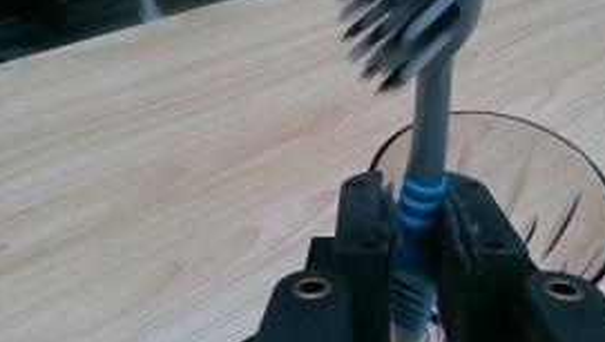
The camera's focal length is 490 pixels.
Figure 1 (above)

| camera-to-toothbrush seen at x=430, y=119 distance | 0.082m |
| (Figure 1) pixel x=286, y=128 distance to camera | 0.318m |
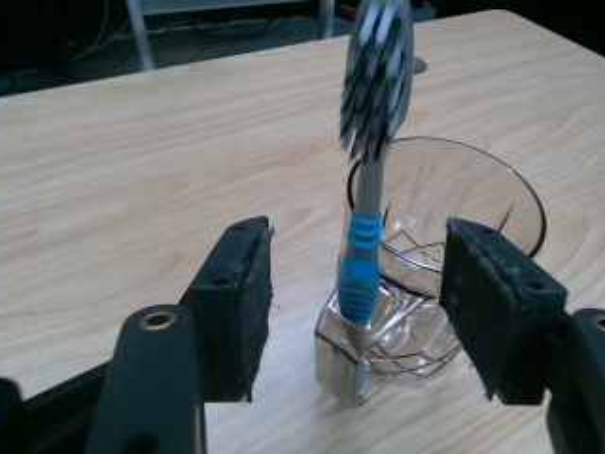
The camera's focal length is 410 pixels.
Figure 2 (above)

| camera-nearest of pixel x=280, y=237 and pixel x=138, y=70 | Pixel x=280, y=237 |
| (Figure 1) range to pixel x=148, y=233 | 0.270m |
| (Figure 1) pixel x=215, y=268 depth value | 0.252m |
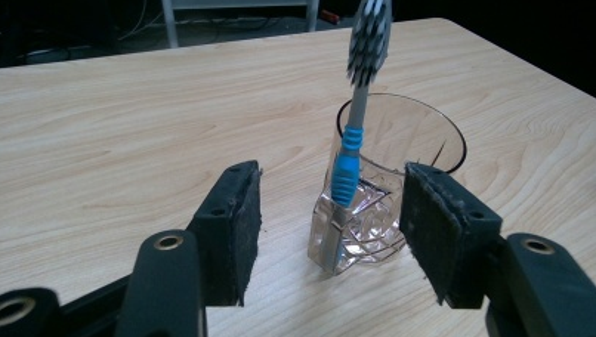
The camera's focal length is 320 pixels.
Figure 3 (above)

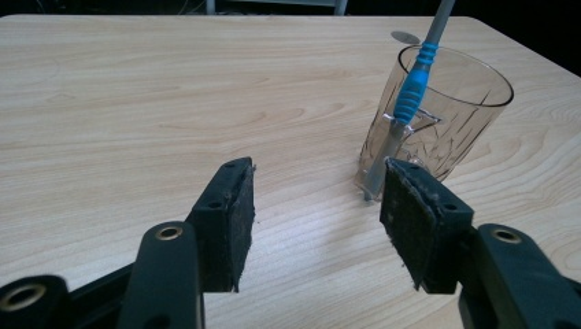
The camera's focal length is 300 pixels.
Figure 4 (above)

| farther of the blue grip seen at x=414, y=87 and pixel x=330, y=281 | Pixel x=330, y=281 |
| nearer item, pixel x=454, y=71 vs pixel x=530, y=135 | Pixel x=454, y=71 |
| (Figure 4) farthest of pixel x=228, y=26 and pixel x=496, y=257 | Pixel x=228, y=26 |
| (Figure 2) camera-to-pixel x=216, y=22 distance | 1.939m |
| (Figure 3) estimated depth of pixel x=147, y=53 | 0.410m |
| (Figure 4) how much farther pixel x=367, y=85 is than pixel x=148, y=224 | 0.170m |
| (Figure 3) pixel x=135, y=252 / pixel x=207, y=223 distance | 0.184m |
